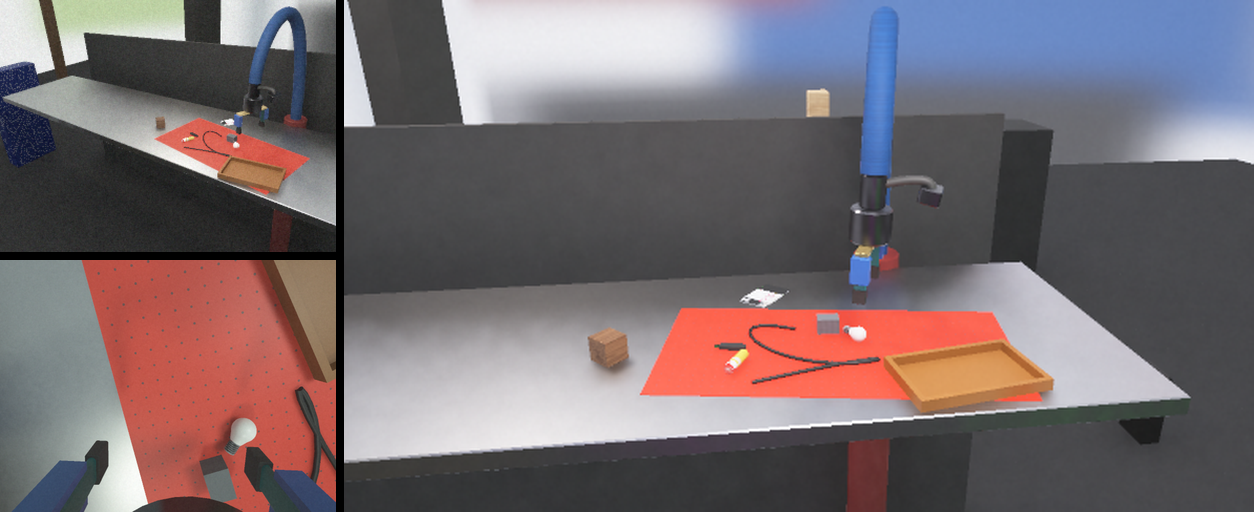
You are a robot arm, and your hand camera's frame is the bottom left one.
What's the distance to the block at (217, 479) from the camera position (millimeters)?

~201mm

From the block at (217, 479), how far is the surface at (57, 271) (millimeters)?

~236mm

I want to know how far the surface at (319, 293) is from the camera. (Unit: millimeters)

~186mm

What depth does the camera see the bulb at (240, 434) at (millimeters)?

~195mm

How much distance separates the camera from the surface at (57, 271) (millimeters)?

~182mm

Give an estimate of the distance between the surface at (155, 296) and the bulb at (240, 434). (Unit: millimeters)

~145mm

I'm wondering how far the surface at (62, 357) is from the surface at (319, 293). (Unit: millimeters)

~237mm

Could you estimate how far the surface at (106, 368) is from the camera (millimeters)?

~202mm

